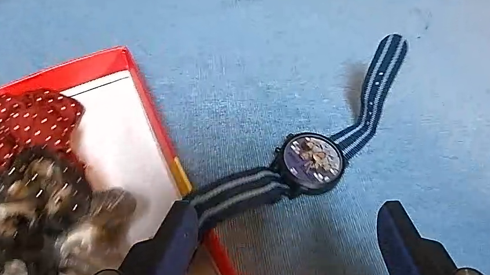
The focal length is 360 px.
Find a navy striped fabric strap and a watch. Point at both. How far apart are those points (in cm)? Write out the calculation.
Navy striped fabric strap: at (392, 50), depth ≈ 22.0 cm
Watch: at (308, 165), depth ≈ 20.6 cm
Gap in the image plane ≈ 9.0 cm
Depth gap = 22.0 - 20.6 = 1.4 cm
Total distance = sqrt(gap in the image plane^2 + depth gap^2) = sqrt(9.0^2 + 1.4^2) = 9.1 cm
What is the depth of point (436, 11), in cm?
37.3
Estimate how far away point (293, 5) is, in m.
0.350
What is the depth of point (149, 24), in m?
0.313
